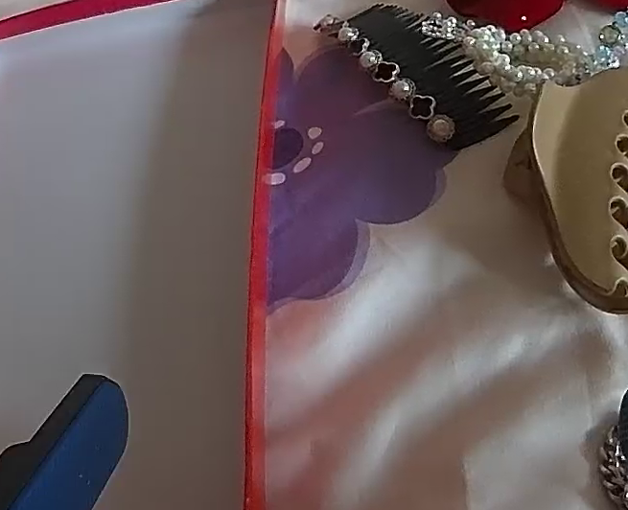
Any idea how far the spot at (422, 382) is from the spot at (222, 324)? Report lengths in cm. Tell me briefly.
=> approx 7.6 cm
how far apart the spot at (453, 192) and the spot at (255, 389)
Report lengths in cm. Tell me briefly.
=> I get 11.2 cm.
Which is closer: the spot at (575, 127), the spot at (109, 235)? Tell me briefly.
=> The spot at (575, 127), I think.
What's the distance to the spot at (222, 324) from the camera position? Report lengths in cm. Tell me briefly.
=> Its depth is about 21.8 cm.
